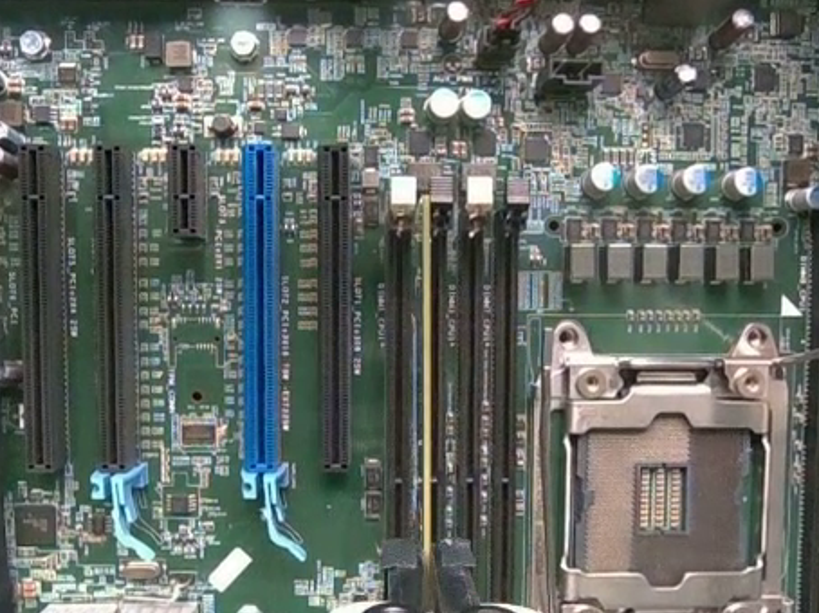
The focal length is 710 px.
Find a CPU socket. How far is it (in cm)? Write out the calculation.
Position in the image: (670, 442)
Opposite edges: (549, 493), (786, 490)
Span in pixels = sqrt((786 - 549)^2 + (493 - 490)^2) = 237 px
Physical span ≈ 7.2 cm
Distance = focal length * physical span / span in pixels = 710 * 7.2 / 237 = 21.6 cm
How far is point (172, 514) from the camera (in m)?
0.208
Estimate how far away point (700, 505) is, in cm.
20.9
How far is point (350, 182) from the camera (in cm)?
20.3
